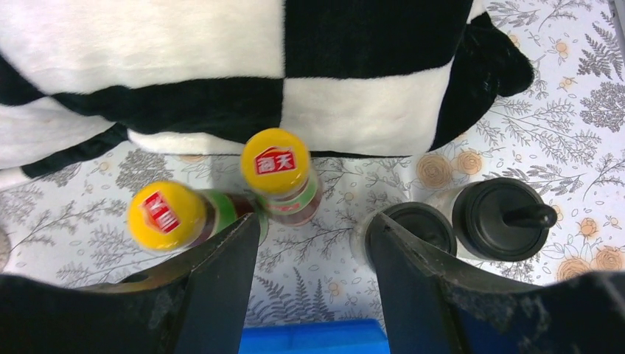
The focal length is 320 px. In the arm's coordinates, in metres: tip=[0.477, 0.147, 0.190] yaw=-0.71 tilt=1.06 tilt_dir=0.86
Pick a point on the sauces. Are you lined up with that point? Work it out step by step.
Sauces: pixel (276, 165)
Going straight down, the gripper lands at: (313, 230)
Gap right in the picture ~ -0.017 m
Gap up in the picture ~ 0.025 m
Picture right, in the arm's axes = (cos(yaw), sin(yaw)) = (cos(-0.71), sin(-0.71)) = (0.758, -0.652)
Picture up, in the arm's axes = (-sin(yaw), cos(yaw)) = (0.652, 0.758)
Move = gap right * picture right + gap up * picture up = -0.017 * (0.758, -0.652) + 0.025 * (0.652, 0.758) = (0.003, 0.030) m
Goal = tip + move = (0.477, 0.147) + (0.003, 0.030) = (0.480, 0.177) m
Distance to move = sqrt(0.003**2 + 0.030**2) = 0.030 m
Lined up (within 0.02 m)? 0.030 >= 0.02, so no
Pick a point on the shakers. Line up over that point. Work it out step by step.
Shakers: pixel (501, 218)
Going straight down, the gripper lands at: (313, 230)
Gap right in the picture ~ 0.134 m
Gap up in the picture ~ 0.005 m
Picture right, in the arm's axes = (cos(yaw), sin(yaw)) = (cos(-0.71), sin(-0.71)) = (0.758, -0.652)
Picture up, in the arm's axes = (-sin(yaw), cos(yaw)) = (0.652, 0.758)
Move = gap right * picture right + gap up * picture up = 0.134 * (0.758, -0.652) + 0.005 * (0.652, 0.758) = (0.105, -0.084) m
Goal = tip + move = (0.477, 0.147) + (0.105, -0.084) = (0.582, 0.063) m
Distance to move = sqrt(0.105**2 + (-0.084)**2) = 0.134 m
Lined up to begin with (within 0.02 m)? 0.134 >= 0.02, so no
